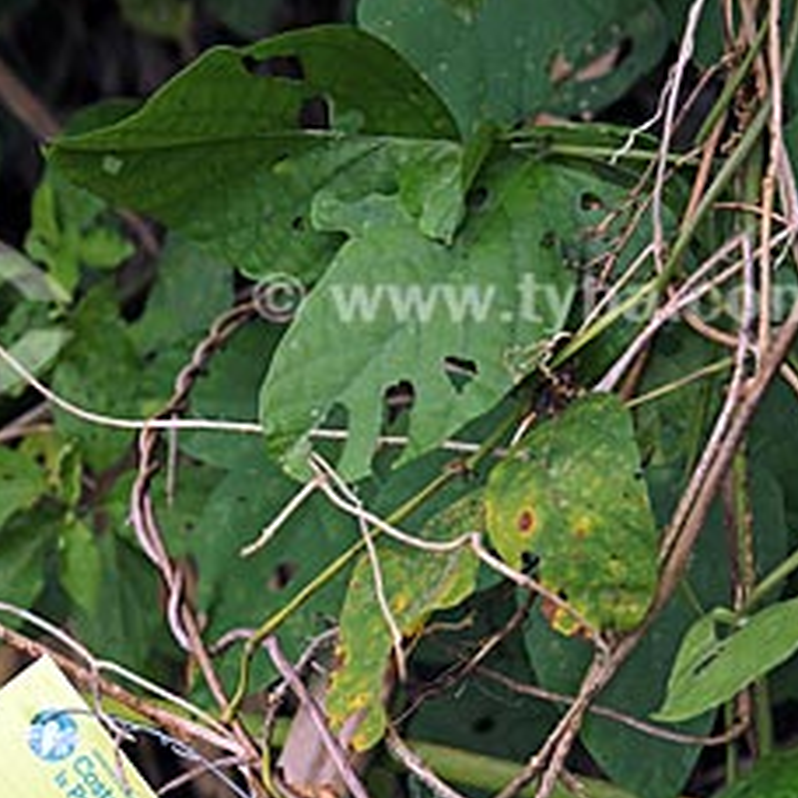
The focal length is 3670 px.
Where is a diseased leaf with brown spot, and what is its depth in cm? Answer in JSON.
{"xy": [404, 614], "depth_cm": 81.5}
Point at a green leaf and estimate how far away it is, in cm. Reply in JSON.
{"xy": [267, 145], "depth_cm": 84.3}
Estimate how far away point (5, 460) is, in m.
1.052
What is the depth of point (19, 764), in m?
0.835
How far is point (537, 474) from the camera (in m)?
0.801
